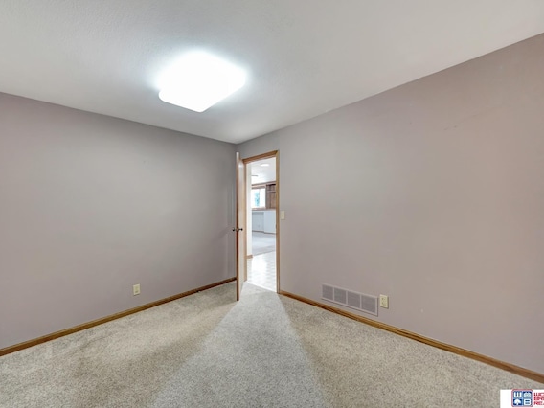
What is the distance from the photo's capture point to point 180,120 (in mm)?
2941

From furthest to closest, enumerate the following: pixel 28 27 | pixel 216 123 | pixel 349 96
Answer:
pixel 216 123, pixel 349 96, pixel 28 27

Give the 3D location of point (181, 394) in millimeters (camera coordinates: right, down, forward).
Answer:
(-614, 1282, 1571)

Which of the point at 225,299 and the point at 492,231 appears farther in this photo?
the point at 225,299

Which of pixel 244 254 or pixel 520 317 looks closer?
pixel 520 317

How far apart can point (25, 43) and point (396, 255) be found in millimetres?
3350

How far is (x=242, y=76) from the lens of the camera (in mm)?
1967

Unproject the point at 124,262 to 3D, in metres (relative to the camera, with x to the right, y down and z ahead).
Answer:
(-1.80, 0.72, 2.82)

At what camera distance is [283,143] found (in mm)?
3382

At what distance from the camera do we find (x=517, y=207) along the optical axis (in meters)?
1.76

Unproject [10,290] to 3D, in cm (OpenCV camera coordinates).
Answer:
(-240, 79, 208)

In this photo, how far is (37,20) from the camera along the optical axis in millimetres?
1328

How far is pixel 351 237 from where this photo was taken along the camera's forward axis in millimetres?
2679

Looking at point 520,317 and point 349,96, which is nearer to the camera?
point 520,317

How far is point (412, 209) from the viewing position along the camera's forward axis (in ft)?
7.40

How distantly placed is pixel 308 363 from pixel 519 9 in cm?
271

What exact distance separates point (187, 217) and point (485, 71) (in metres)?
3.53

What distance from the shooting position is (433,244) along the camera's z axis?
2135mm

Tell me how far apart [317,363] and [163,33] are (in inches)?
103

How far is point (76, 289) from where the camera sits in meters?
2.44

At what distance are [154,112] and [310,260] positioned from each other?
8.57 feet

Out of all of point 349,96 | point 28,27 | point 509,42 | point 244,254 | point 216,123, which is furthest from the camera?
point 244,254

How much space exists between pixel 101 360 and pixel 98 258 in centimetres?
111
